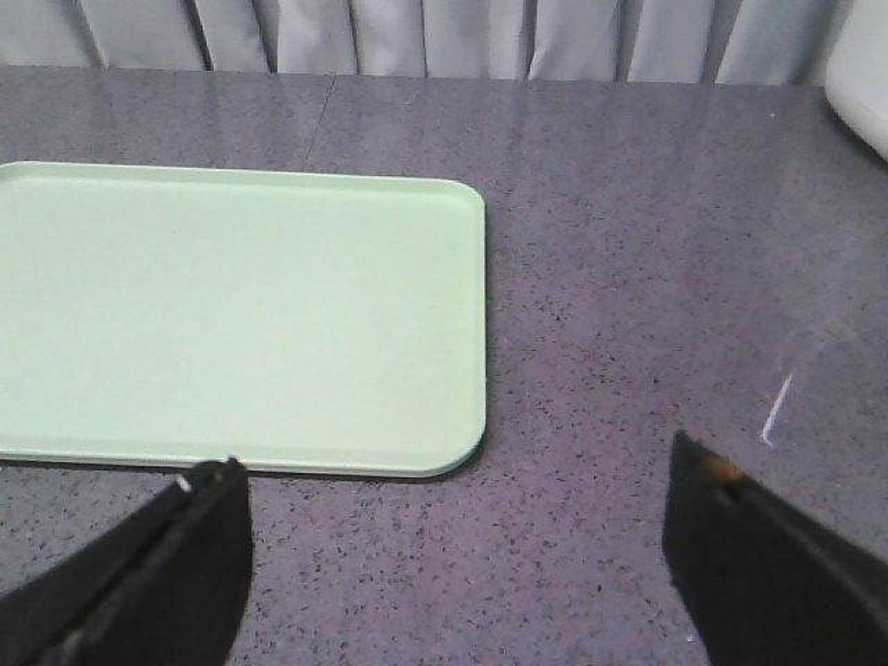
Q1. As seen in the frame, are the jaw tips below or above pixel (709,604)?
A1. The jaw tips appear above pixel (709,604) in the frame.

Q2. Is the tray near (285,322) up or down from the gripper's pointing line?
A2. Go down.

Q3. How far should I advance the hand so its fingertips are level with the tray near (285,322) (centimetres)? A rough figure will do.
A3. Estimated 28 centimetres.

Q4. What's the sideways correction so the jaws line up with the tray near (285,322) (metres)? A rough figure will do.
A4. It comes to 0.10 metres left.

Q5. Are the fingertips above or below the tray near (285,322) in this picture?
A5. The fingertips appear below the tray near (285,322) in the picture.

